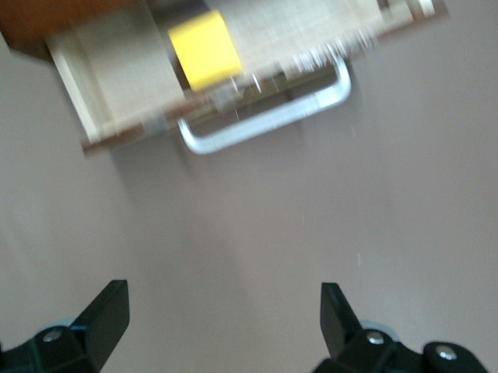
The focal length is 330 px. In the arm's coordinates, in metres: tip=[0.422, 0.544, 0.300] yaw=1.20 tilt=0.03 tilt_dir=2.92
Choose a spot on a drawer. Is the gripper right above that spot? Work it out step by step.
Drawer: at (295, 19)
Going straight down, the gripper lands at: (240, 193)
Offset right in the picture ≈ 0.059 m
Offset up in the picture ≈ 0.195 m
Picture right, in the arm's axes = (cos(yaw), sin(yaw)) = (cos(1.20), sin(1.20)) = (0.362, 0.932)
Picture up, in the arm's axes = (-sin(yaw), cos(yaw)) = (-0.932, 0.362)
Move = offset right × picture right + offset up × picture up = 0.059 × (0.362, 0.932) + 0.195 × (-0.932, 0.362) = (-0.160, 0.126) m
Target = tip + move = (0.422, 0.544) + (-0.160, 0.126) = (0.262, 0.670) m
Length of the move = √((-0.160)² + 0.126²) = 0.204 m
Lined up (within 0.02 m)? 0.204 ≥ 0.02, so no
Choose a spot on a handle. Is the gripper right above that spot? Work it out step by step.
Handle: at (329, 97)
Going straight down, the gripper lands at: (240, 193)
Offset right in the picture ≈ 0.103 m
Offset up in the picture ≈ 0.122 m
Picture right, in the arm's axes = (cos(yaw), sin(yaw)) = (cos(1.20), sin(1.20)) = (0.362, 0.932)
Picture up, in the arm's axes = (-sin(yaw), cos(yaw)) = (-0.932, 0.362)
Move = offset right × picture right + offset up × picture up = 0.103 × (0.362, 0.932) + 0.122 × (-0.932, 0.362) = (-0.076, 0.140) m
Target = tip + move = (0.422, 0.544) + (-0.076, 0.140) = (0.346, 0.684) m
Length of the move = √((-0.076)² + 0.140²) = 0.159 m
Lined up (within 0.02 m)? 0.159 ≥ 0.02, so no
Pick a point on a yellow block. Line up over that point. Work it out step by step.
Yellow block: at (207, 53)
Going straight down, the gripper lands at: (240, 193)
Offset right in the picture ≈ -0.024 m
Offset up in the picture ≈ 0.150 m
Picture right, in the arm's axes = (cos(yaw), sin(yaw)) = (cos(1.20), sin(1.20)) = (0.362, 0.932)
Picture up, in the arm's axes = (-sin(yaw), cos(yaw)) = (-0.932, 0.362)
Move = offset right × picture right + offset up × picture up = -0.024 × (0.362, 0.932) + 0.150 × (-0.932, 0.362) = (-0.148, 0.032) m
Target = tip + move = (0.422, 0.544) + (-0.148, 0.032) = (0.274, 0.576) m
Length of the move = √((-0.148)² + 0.032²) = 0.151 m
Already lined up (within 0.02 m)? 0.151 ≥ 0.02, so no
